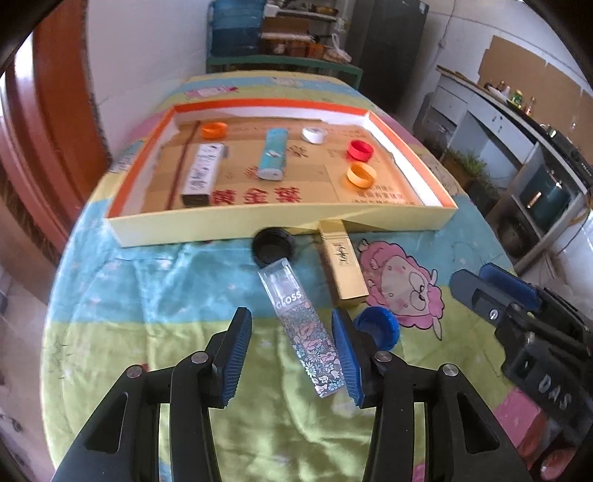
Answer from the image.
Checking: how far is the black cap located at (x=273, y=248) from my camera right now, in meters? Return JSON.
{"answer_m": 0.159}

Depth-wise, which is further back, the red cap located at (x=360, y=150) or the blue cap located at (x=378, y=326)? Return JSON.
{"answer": "red cap"}

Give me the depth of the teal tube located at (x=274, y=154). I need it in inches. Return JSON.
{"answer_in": 8.1}

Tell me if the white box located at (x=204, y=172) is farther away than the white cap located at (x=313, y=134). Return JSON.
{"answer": false}

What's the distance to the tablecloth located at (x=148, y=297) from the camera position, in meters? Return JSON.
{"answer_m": 0.128}

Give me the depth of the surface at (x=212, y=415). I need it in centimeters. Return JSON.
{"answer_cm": 9.6}

